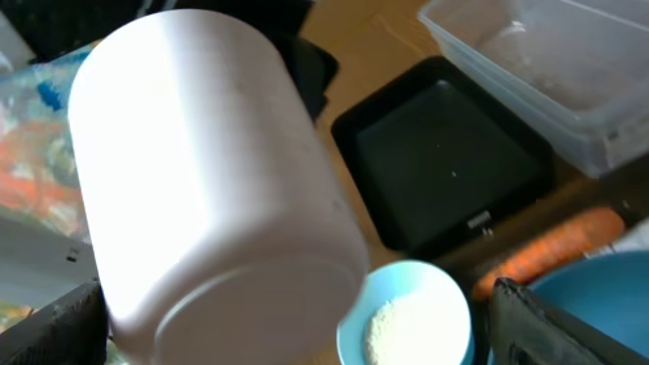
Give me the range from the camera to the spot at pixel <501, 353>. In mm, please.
approximately 84 mm
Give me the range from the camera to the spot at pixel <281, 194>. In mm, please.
approximately 85 mm
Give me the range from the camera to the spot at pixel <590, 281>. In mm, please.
approximately 324 mm
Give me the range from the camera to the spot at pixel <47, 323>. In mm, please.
approximately 71 mm
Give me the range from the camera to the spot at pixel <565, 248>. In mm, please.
approximately 361 mm
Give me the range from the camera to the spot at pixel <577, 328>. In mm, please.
approximately 73 mm
